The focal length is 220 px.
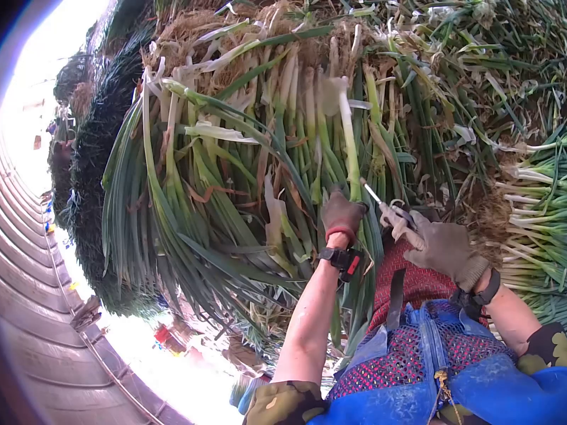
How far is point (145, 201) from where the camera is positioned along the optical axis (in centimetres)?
60.4

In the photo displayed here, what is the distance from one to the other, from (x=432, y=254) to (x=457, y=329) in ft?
0.439

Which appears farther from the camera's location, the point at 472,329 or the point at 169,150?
the point at 169,150

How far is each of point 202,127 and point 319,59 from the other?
1.388ft

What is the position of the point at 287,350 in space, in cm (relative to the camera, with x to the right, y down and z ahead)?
(0.0, 21.2, 29.0)

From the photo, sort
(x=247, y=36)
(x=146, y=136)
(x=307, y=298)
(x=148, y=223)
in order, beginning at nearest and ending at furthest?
(x=307, y=298)
(x=247, y=36)
(x=146, y=136)
(x=148, y=223)

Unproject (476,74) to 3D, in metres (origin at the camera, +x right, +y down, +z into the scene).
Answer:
(0.899, -0.708, 0.580)

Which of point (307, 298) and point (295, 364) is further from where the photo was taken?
point (307, 298)

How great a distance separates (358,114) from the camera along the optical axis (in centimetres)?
55.3

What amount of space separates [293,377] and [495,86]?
52.80 inches

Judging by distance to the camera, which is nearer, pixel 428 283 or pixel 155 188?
pixel 428 283

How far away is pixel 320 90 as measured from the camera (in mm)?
576

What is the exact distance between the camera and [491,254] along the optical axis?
2.363ft

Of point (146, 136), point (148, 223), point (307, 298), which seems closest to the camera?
point (307, 298)

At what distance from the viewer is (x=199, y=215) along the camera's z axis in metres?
0.598

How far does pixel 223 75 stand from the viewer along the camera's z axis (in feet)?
1.524

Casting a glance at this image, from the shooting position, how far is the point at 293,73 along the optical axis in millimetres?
538

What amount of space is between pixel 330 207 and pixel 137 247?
2.184 feet

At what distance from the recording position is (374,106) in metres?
0.515

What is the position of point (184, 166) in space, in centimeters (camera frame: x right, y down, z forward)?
(-30.3, -13.6, 60.3)

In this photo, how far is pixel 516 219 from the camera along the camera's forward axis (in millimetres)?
610

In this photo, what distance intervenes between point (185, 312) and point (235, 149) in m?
2.451

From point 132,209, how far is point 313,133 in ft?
2.033
